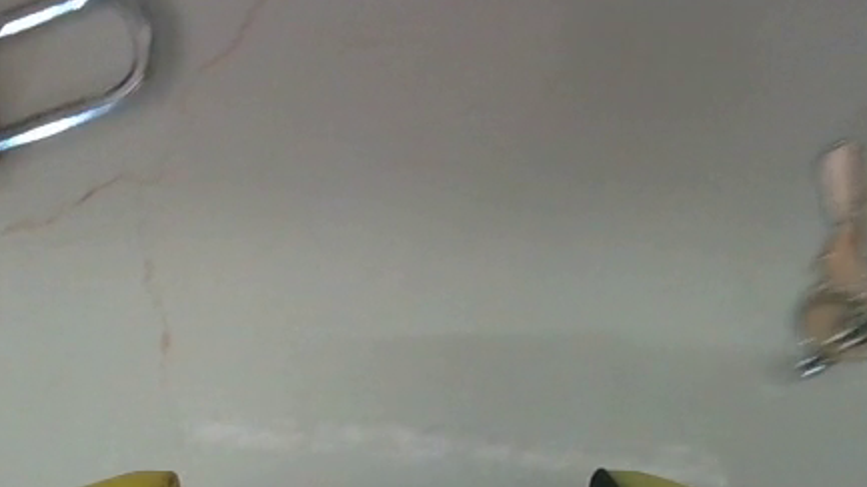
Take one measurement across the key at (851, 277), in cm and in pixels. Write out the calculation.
Real span: about 3.5 cm
Opposite edges: (845, 141), (855, 359)
Apparent span = sqrt((855 - 845)^2 + (359 - 141)^2) = 218 px
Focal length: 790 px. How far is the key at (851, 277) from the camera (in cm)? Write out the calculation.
Depth = focal length * real span / apparent span = 790 * 3.5 / 218 = 12.7 cm
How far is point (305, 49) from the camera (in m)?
0.142
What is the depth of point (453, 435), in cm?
15.0
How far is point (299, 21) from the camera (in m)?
0.141
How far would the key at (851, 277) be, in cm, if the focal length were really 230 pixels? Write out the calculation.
Depth = focal length * real span / apparent span = 230 * 3.5 / 218 = 3.7 cm
